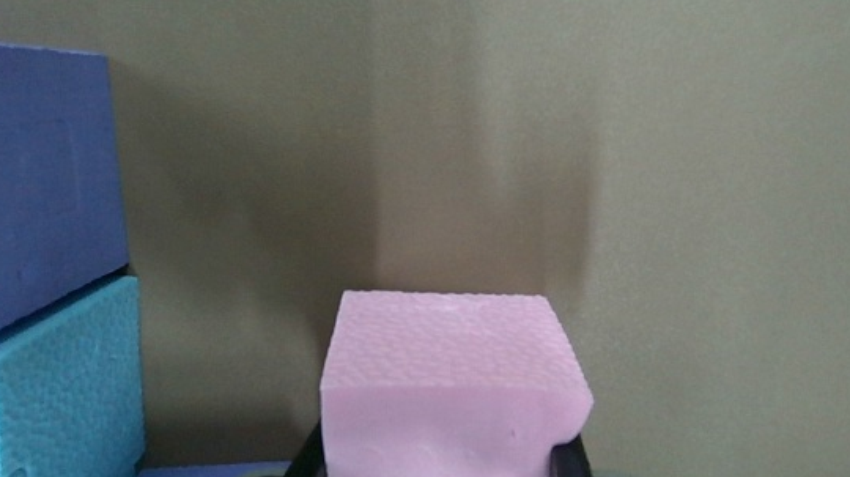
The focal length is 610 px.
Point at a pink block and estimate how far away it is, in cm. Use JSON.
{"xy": [452, 394], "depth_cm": 12.8}
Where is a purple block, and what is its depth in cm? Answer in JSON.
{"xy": [49, 184], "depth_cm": 14.3}
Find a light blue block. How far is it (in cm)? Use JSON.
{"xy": [60, 375], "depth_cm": 14.5}
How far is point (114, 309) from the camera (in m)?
0.166
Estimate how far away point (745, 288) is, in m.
0.187
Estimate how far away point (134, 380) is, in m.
0.182
